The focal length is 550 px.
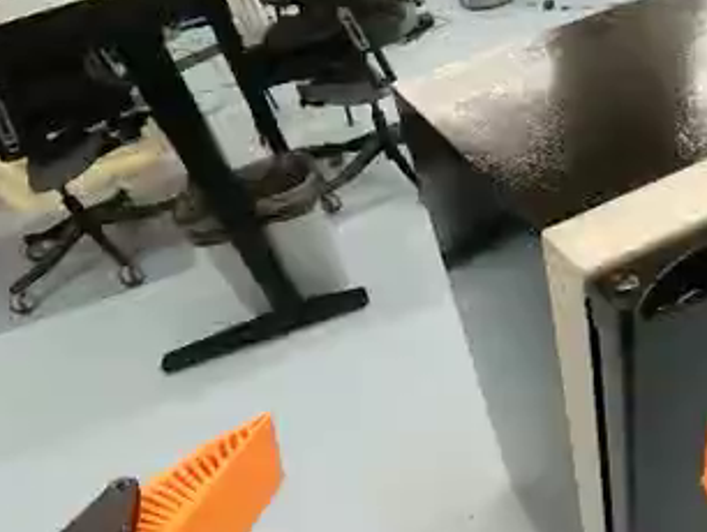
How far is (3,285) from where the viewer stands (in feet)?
7.906

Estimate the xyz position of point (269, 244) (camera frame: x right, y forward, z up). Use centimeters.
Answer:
(-18.8, 141.3, 4.7)

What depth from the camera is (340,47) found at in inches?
66.88

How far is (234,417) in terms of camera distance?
1414 millimetres

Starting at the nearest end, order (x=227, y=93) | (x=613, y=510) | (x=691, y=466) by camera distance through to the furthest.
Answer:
(x=691, y=466), (x=613, y=510), (x=227, y=93)

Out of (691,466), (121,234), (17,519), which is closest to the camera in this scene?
(691,466)

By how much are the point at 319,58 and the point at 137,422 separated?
1.114 meters

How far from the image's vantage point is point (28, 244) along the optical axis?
2.470 meters

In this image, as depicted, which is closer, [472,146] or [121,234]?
[472,146]

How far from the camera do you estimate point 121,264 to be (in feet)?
6.933

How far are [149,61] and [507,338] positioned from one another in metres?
0.773

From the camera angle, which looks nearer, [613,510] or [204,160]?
[613,510]

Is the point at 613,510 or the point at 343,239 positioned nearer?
the point at 613,510

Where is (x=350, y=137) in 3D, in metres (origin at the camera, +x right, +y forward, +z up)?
(0.001, 2.534, 0.553)

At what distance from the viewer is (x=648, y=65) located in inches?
17.82

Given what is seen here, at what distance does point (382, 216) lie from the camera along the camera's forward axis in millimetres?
1939

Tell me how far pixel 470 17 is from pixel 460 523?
3313mm

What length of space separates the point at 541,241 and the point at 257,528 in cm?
102.6

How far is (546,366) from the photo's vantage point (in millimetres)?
430

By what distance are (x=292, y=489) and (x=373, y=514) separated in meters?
0.203

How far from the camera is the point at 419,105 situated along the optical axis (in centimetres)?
52.9

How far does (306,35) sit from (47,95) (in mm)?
691

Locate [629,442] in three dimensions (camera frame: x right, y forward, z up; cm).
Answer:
(17.8, 32.4, -11.6)
